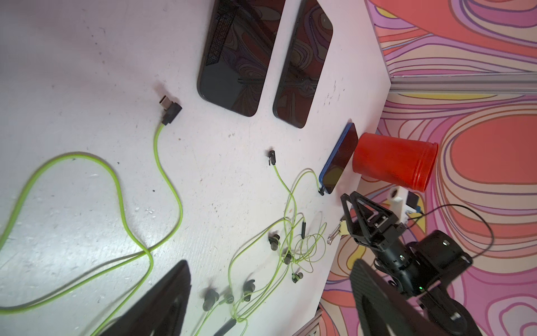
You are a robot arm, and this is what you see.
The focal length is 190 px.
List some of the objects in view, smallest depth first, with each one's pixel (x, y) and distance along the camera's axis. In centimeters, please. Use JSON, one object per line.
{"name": "black smartphone", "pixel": [241, 36], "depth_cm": 18.6}
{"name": "black smartphone", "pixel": [310, 41], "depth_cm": 25.4}
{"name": "red plastic cup", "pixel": [405, 163], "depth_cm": 40.6}
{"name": "blue smartphone", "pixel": [340, 156], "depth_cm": 41.0}

